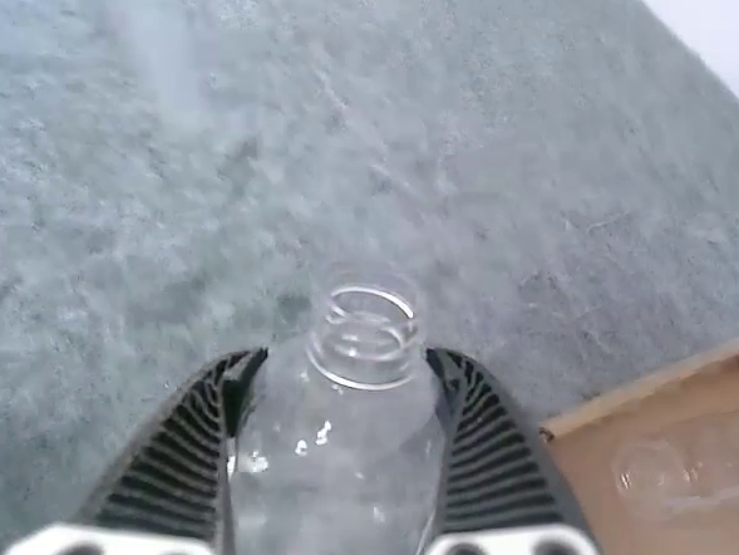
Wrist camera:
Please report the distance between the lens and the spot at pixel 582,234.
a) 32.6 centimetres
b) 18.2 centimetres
a
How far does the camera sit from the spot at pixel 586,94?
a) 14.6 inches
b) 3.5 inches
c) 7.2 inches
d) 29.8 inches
a
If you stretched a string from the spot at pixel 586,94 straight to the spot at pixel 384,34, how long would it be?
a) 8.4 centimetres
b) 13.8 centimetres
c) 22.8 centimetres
b
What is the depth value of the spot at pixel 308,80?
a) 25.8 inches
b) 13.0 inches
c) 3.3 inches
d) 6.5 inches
b
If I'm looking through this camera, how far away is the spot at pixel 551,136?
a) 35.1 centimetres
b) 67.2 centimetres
a
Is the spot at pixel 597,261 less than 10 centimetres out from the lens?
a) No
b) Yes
a
